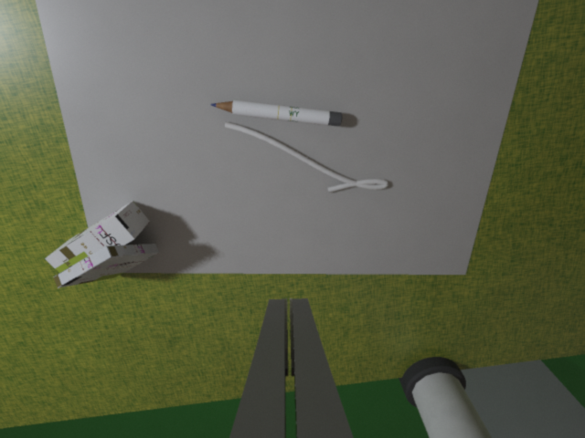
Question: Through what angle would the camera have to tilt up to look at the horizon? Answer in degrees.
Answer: about 67°

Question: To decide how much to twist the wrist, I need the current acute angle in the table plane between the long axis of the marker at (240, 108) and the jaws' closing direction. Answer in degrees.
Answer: about 7°

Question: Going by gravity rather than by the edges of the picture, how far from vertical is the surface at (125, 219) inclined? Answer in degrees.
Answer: about 0°

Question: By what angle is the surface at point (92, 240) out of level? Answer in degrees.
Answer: about 0°

